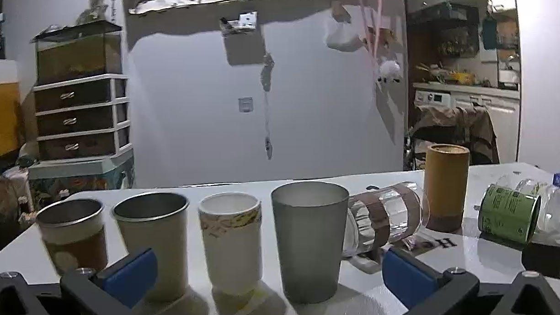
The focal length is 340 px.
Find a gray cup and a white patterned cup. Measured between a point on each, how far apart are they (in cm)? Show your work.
Gray cup: pixel (310, 211), depth ≈ 29.4 cm
White patterned cup: pixel (228, 217), depth ≈ 30.7 cm
Offset across the image ≈ 7.2 cm
Depth offset = 30.7 − 29.4 = 1.3 cm
Total distance = √(offset across the image² + depth offset²) = √(7.2² + 1.3²) = 7.3 cm
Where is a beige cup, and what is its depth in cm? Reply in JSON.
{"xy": [447, 161], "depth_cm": 42.8}
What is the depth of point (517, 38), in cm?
167.7
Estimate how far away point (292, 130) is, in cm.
129.9
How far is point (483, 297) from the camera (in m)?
0.079
